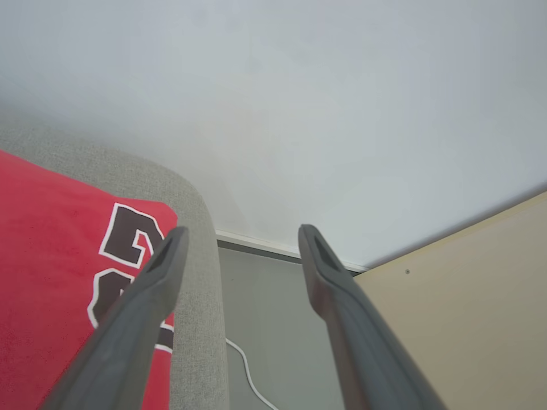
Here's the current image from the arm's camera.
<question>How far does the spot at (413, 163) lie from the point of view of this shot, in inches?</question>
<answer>Depth: 21.9 inches.</answer>
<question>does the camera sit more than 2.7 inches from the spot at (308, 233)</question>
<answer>yes</answer>
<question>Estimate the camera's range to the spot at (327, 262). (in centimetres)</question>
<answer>Roughly 9.3 centimetres from the viewpoint.</answer>
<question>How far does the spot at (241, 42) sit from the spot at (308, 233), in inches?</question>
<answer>12.9 inches</answer>
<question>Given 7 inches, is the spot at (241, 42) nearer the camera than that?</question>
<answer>no</answer>
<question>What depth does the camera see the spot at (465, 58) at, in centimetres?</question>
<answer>Estimated at 40.7 centimetres.</answer>
